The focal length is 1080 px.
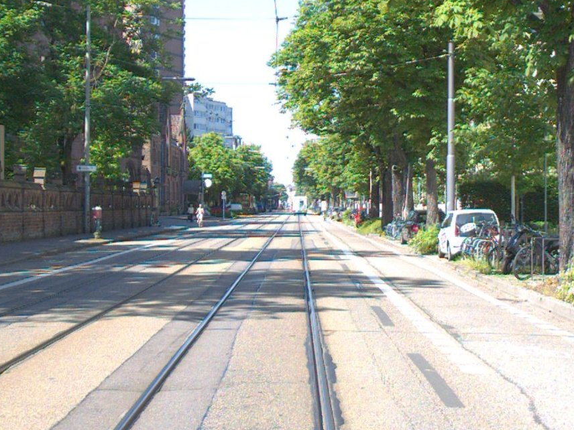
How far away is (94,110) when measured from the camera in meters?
60.5

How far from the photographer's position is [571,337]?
1328 centimetres

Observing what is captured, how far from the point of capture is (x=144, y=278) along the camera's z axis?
77.5 ft

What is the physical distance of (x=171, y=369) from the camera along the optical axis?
34.3ft

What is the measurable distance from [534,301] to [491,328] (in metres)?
5.19

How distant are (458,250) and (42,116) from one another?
29.3 meters

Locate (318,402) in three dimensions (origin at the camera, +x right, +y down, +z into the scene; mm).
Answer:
(253, 1414, 8587)

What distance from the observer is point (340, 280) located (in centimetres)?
2249

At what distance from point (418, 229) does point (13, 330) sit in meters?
30.7

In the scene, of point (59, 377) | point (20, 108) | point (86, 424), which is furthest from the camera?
point (20, 108)

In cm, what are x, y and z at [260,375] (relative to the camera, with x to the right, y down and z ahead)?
(-24, 140, 990)

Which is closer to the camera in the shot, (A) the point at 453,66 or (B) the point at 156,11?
(A) the point at 453,66

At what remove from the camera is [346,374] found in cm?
995

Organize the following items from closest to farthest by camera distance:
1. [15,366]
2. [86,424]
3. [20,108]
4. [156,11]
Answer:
[86,424], [15,366], [20,108], [156,11]

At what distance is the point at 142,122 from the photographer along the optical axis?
60.6m

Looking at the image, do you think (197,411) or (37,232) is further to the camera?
(37,232)

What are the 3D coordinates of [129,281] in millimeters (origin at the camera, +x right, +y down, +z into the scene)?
(-3268, 1321, 22599)

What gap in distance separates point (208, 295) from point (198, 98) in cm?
4524

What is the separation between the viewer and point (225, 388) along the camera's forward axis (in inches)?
358

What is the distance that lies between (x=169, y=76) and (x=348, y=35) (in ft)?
80.9

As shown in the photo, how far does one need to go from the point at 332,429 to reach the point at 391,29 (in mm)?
30529

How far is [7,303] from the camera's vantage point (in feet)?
58.9

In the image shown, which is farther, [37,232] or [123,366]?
[37,232]
